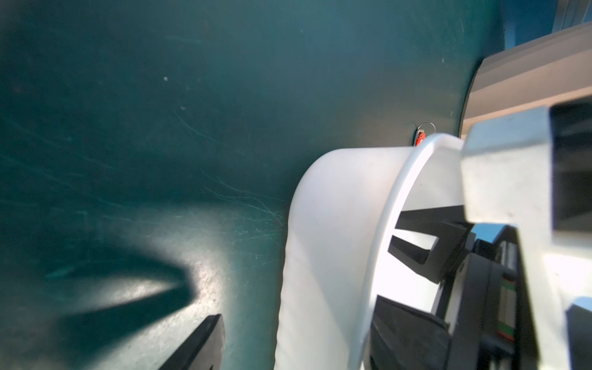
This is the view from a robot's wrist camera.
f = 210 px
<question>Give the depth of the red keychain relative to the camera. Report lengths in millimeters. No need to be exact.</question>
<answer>Approx. 228 millimetres</answer>
